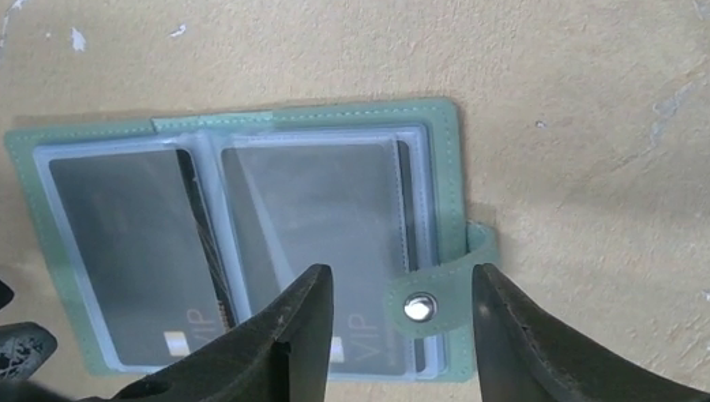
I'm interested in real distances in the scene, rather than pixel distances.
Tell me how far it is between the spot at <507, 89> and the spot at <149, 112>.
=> 4.7 inches.
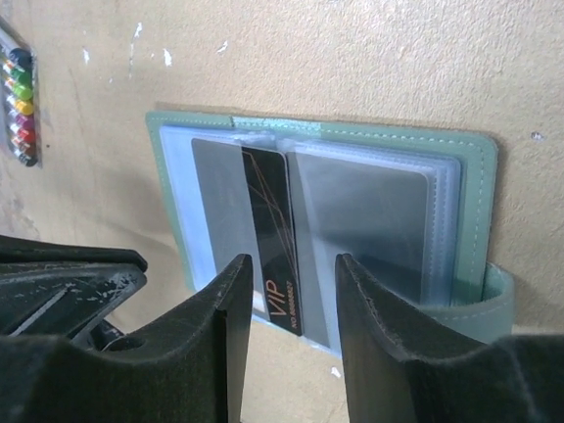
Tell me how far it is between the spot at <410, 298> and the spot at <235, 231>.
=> 3.3 inches.
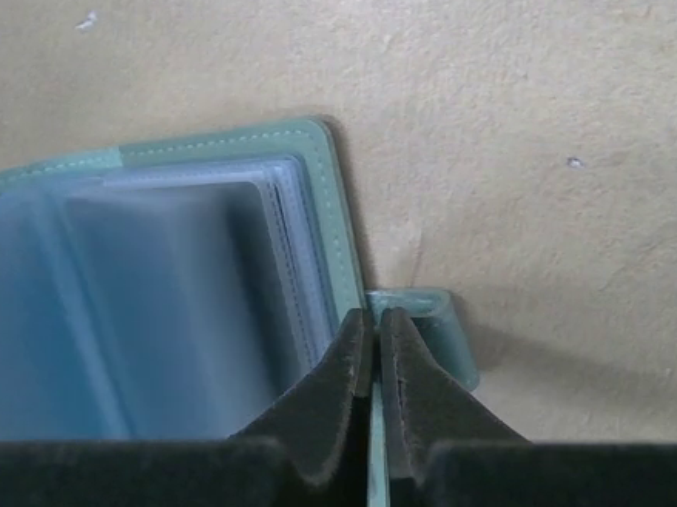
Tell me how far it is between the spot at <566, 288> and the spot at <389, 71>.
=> 2.3 inches.
